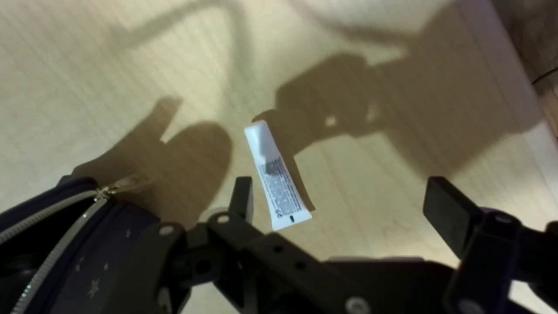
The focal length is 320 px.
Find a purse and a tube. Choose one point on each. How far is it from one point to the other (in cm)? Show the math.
Purse: pixel (87, 266), depth ≈ 13.3 cm
Tube: pixel (277, 176), depth ≈ 19.3 cm
Difference in the image plane ≈ 8.6 cm
Depth difference = 19.3 - 13.3 = 6.0 cm
Straight-line distance = sqrt(difference in the image plane^2 + depth difference^2) = sqrt(8.6^2 + 6.0^2) = 10.5 cm
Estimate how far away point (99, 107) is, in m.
0.187
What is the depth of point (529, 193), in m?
0.211
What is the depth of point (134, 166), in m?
0.195
